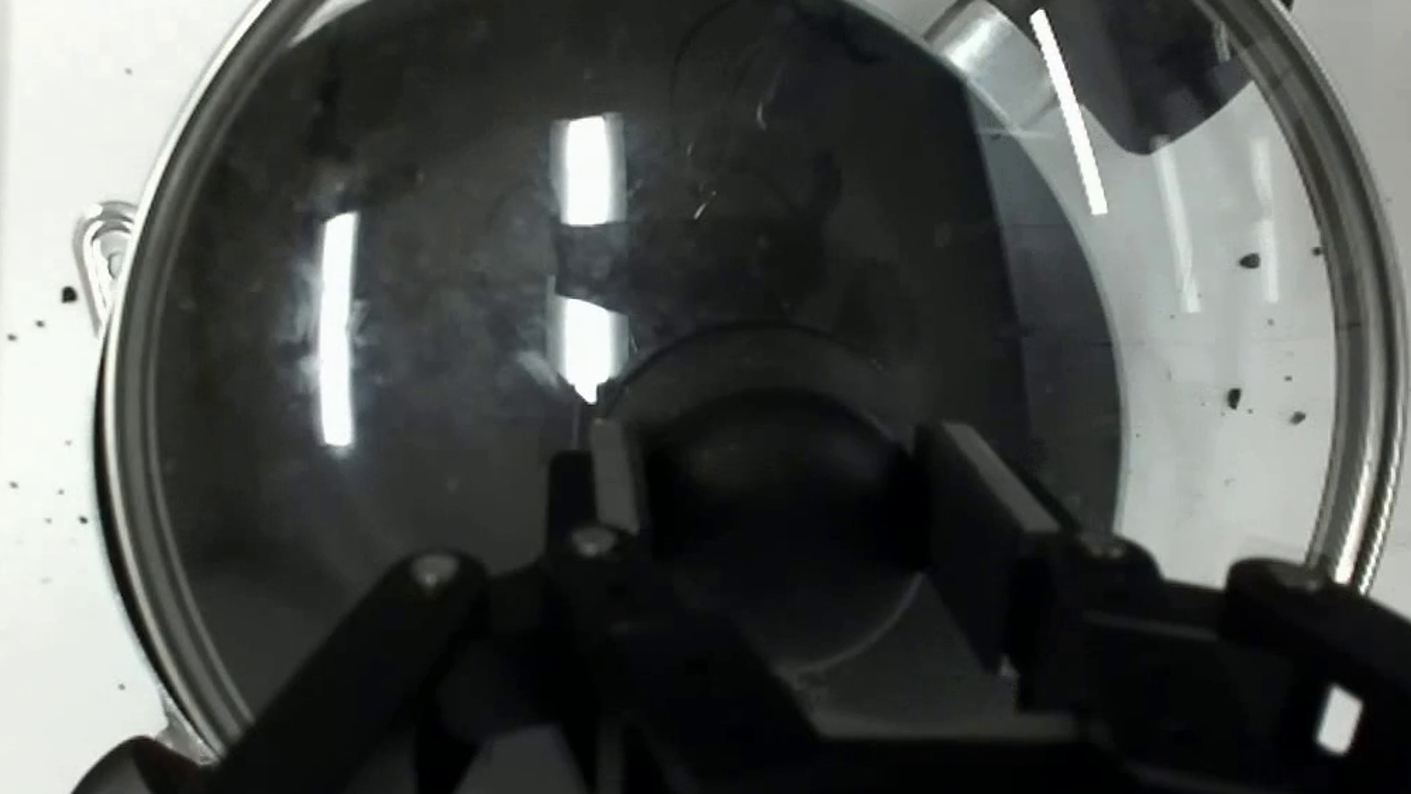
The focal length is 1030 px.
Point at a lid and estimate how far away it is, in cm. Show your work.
Position in the image: (674, 136)
Edges: (111, 335), (1359, 158)
Apparent span = √((1359 - 111)² + (335 - 158)²) = 1260 px
Actual span ≈ 24.5 cm
Distance = focal length · actual span / apparent span = 1030 · 24.5 / 1260 = 20.0 cm
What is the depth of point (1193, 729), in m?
0.090
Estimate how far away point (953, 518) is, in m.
0.150
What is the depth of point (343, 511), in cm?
21.4
